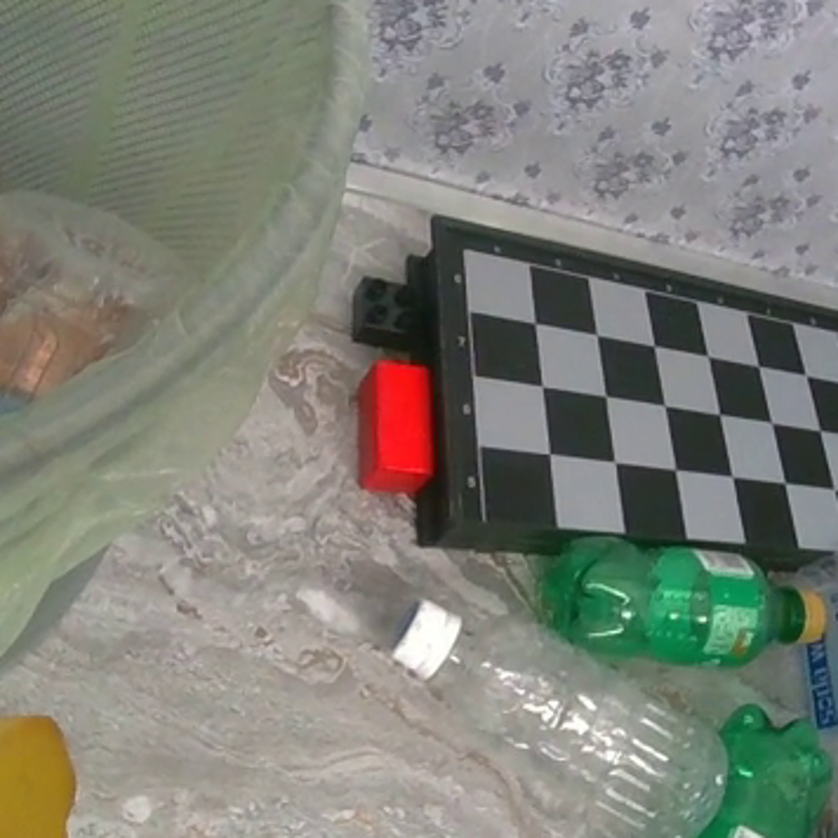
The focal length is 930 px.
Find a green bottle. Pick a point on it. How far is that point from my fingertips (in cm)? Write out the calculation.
Where the fingertips would meet: pixel (528, 765), depth ≈ 9.3 cm
Green bottle: pixel (674, 606), depth ≈ 45.3 cm
Ahead = object depth - fingertip depth = 45.3 - 9.3 = 36.0 cm
Right of the fingertips ≈ 7.7 cm
Down from the fingertips ≈ 5.7 cm
Straight-line distance = √(ahead² + right² + down²) = √(36.0² + 7.7² + 5.7²) = 37.3 cm
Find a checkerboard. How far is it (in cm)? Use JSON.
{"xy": [653, 406], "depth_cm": 52.7}
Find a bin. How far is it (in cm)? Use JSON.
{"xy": [135, 17], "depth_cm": 26.6}
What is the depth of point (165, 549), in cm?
41.2
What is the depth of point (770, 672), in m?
0.53
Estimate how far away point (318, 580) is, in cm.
43.7
